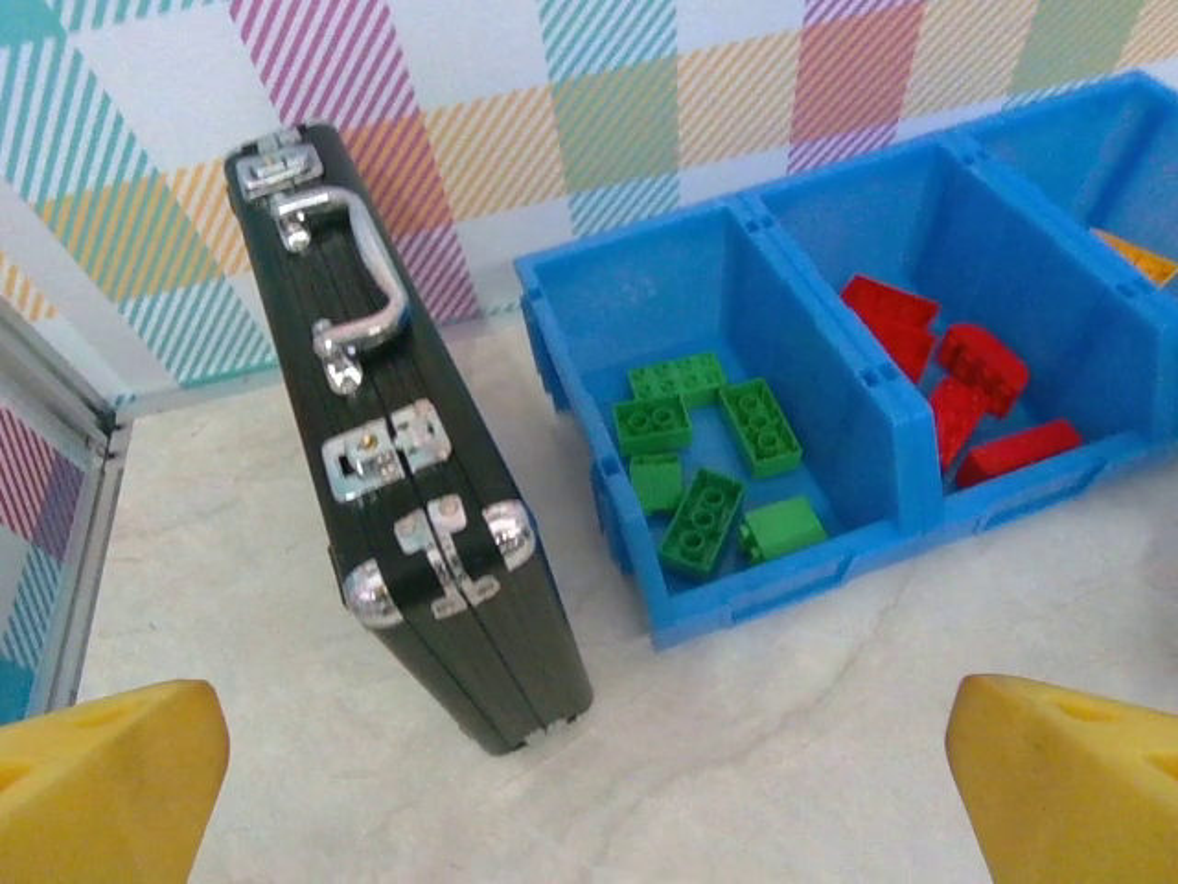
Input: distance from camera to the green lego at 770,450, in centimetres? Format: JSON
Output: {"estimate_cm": 45.4}
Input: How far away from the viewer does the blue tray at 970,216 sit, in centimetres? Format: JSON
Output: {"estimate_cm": 46.4}
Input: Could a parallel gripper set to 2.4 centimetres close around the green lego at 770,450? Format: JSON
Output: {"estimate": false}
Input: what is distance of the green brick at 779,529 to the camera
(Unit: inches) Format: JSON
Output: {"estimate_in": 16.1}
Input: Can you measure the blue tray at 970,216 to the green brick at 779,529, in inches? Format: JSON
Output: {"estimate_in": 9.7}
